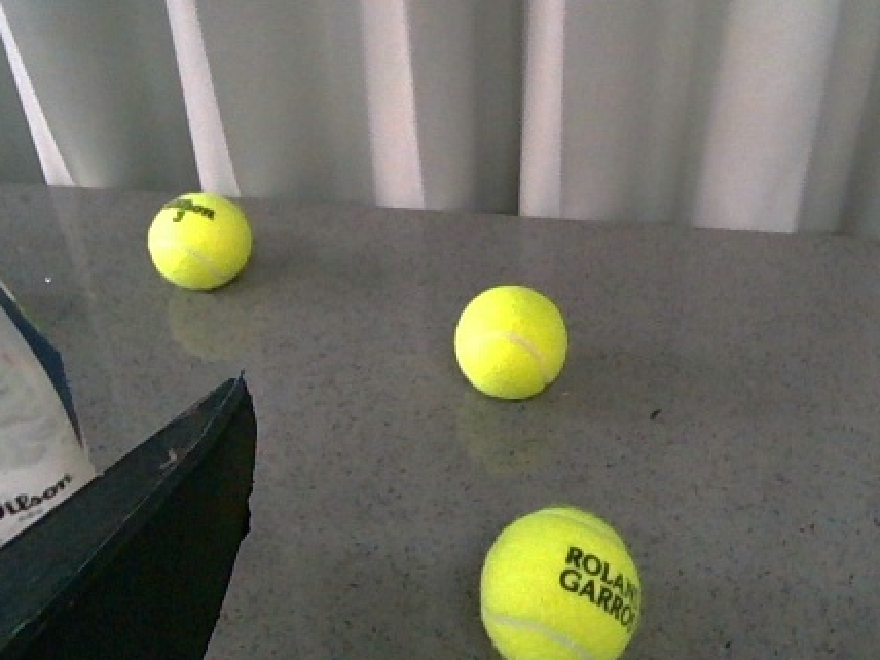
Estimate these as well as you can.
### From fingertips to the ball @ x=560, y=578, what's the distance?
24.9 centimetres

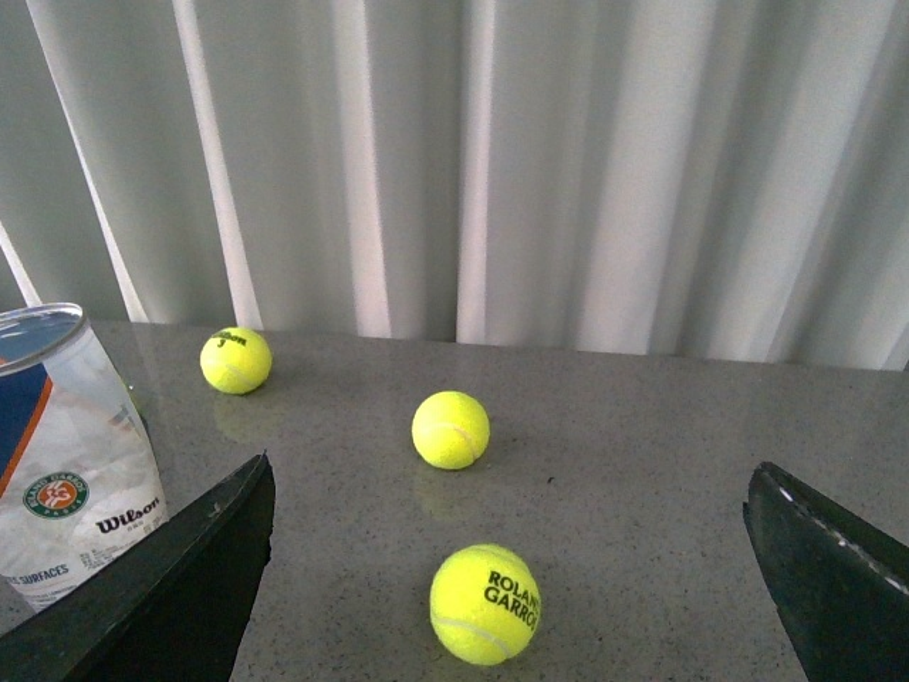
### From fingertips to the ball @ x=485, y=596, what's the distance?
25.0 centimetres

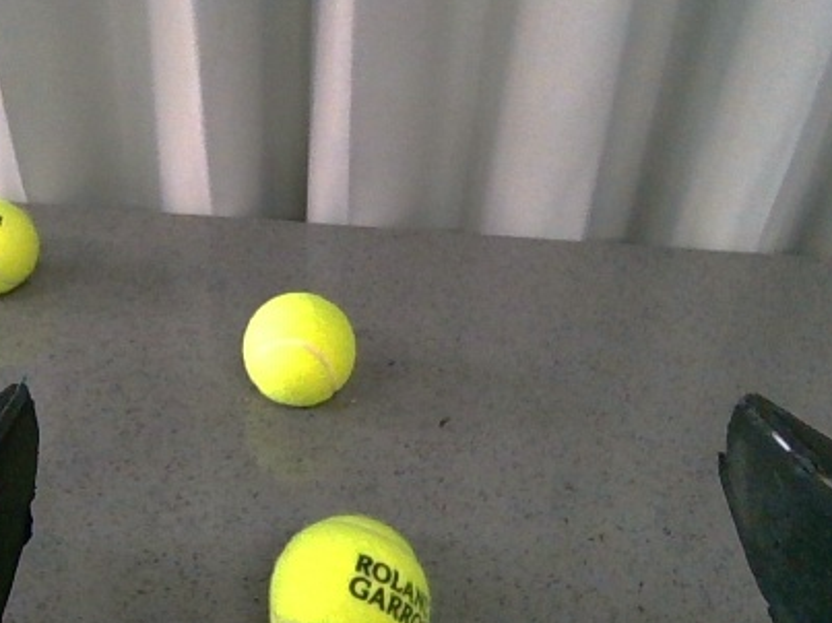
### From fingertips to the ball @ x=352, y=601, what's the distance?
25.0 centimetres

